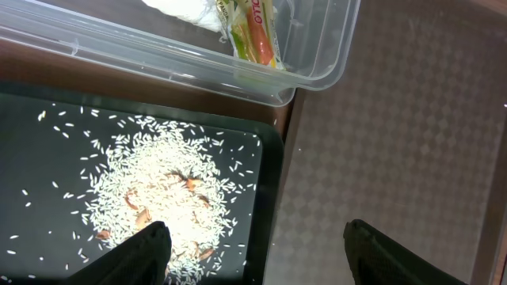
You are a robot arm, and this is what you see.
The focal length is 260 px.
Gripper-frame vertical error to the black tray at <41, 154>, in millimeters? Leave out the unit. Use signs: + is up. -35
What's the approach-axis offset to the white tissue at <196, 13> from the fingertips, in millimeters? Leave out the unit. 174
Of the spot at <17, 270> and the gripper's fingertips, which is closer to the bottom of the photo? The spot at <17, 270>
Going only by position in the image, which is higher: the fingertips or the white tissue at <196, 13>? The white tissue at <196, 13>
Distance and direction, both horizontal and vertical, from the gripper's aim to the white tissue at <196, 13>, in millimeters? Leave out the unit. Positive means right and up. (-50, +76)
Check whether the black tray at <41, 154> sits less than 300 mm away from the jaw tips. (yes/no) Yes
